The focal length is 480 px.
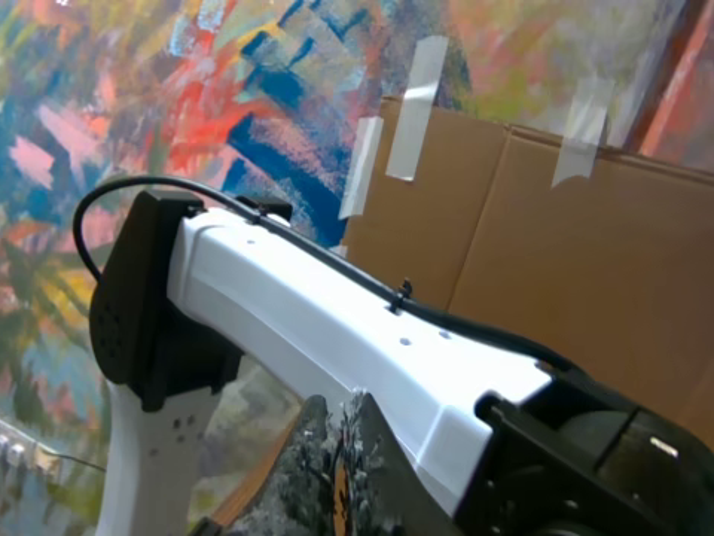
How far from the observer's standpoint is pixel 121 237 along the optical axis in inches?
9.77

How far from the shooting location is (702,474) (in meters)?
0.139

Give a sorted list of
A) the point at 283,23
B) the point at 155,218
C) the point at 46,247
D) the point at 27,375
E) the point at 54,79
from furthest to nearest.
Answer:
the point at 27,375 > the point at 46,247 > the point at 54,79 > the point at 283,23 > the point at 155,218

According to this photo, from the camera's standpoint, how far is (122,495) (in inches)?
12.46

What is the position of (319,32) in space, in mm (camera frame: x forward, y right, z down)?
(809, -65, -399)

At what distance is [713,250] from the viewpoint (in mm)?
692

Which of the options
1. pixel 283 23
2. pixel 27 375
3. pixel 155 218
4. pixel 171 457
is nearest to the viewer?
pixel 155 218

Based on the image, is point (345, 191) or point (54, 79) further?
point (54, 79)

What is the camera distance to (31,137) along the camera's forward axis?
107.2cm

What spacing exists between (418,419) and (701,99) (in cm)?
72.2

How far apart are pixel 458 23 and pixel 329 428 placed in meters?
0.783

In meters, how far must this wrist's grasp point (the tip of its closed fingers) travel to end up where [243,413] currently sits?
0.996

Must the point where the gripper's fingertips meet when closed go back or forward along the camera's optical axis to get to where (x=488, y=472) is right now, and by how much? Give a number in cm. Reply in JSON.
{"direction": "forward", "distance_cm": 4.4}

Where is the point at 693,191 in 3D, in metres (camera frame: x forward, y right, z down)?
(0.684, 0.461, -0.105)

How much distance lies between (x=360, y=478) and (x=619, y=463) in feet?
0.334

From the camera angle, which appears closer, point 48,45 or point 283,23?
point 283,23

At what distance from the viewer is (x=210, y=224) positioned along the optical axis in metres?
0.229

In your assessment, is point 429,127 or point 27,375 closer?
point 429,127

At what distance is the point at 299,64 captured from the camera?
0.832 metres

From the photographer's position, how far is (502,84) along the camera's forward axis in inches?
28.90

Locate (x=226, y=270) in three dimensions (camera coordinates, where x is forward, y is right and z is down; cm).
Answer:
(21.5, -5.9, 0.1)

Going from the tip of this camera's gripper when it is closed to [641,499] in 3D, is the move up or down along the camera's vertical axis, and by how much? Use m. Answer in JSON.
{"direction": "down", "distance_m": 0.024}

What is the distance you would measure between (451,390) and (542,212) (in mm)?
664

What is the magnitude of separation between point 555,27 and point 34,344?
52.49 inches

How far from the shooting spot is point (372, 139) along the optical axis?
816mm

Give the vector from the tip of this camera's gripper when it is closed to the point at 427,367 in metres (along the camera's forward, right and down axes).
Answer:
(0.064, 0.029, -0.002)

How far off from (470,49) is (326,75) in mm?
239
